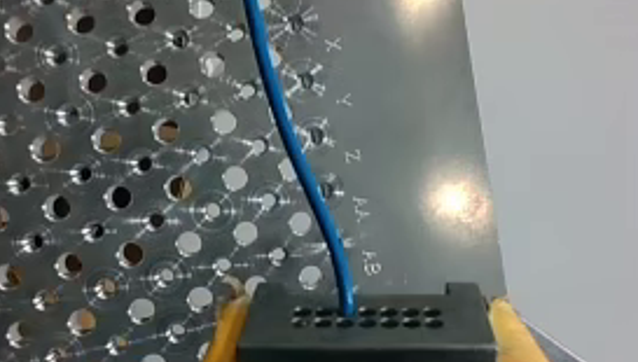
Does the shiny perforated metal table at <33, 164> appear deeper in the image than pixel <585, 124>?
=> No.
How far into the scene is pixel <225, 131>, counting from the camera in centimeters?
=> About 24.9cm.
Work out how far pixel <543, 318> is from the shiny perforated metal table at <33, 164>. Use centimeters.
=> About 19.9cm.
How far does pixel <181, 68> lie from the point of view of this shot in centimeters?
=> About 24.8cm.
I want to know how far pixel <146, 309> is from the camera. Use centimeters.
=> About 24.5cm.
